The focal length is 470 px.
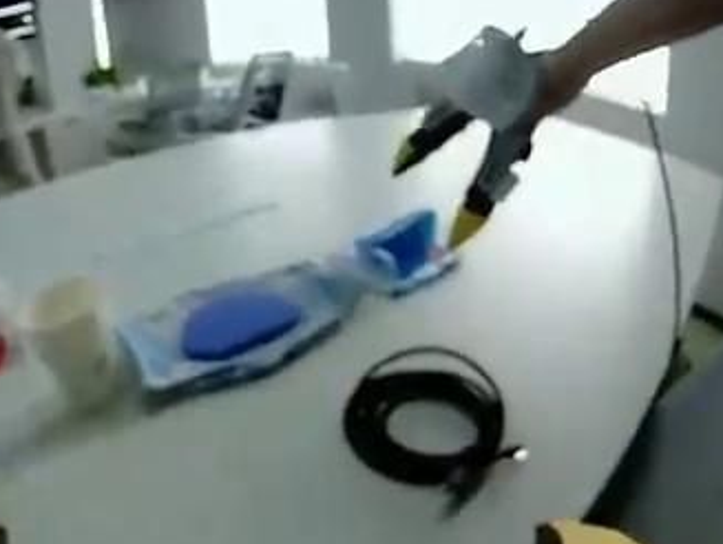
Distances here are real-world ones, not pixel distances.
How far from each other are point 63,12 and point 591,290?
601.1 centimetres

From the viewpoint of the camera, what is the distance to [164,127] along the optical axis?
8.518ft

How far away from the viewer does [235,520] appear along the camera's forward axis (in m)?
0.232

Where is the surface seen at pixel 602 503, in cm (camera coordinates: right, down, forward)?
(16.7, 14.1, 25.3)

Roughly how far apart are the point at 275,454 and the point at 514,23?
2649 mm

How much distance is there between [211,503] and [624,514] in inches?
10.56

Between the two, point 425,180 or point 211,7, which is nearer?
point 425,180

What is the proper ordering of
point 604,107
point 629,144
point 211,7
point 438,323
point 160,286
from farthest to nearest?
1. point 211,7
2. point 604,107
3. point 629,144
4. point 160,286
5. point 438,323

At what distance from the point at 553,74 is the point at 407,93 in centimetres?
275.7

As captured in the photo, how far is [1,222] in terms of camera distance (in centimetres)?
68.6

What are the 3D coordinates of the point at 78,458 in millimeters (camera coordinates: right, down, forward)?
(-188, 124, 256)

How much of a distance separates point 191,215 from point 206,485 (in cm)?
49.5

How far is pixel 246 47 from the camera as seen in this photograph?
3902 mm

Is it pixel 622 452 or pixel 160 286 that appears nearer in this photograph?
pixel 622 452

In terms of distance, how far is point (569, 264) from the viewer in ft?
1.831

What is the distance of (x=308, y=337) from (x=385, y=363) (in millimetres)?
74

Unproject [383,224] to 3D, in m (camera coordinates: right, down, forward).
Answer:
(0.031, -0.065, 0.644)

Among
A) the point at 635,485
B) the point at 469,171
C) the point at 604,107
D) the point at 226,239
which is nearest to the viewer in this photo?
the point at 635,485

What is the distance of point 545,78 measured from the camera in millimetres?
352

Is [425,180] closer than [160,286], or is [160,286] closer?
[160,286]

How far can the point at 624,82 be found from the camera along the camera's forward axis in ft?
6.356

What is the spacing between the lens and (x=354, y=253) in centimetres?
50.5

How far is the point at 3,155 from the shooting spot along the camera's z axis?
2.089 m
